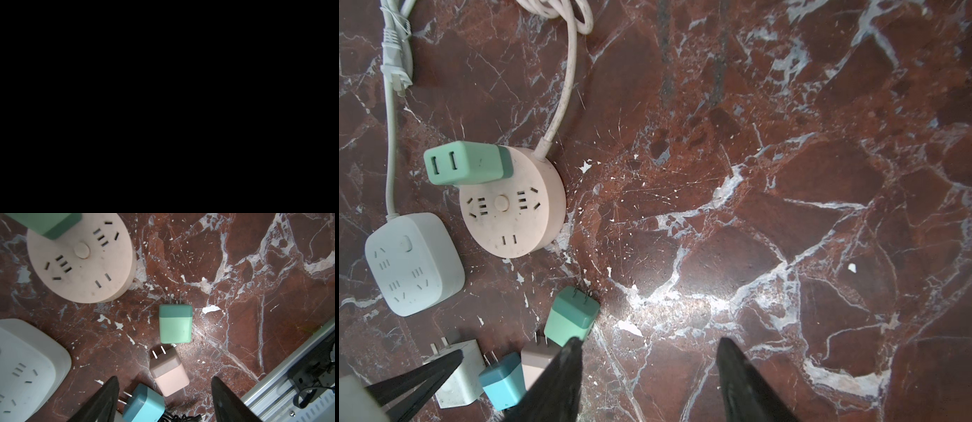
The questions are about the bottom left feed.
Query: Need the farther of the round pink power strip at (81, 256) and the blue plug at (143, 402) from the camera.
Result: blue plug
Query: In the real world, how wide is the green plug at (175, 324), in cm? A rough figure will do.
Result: 4
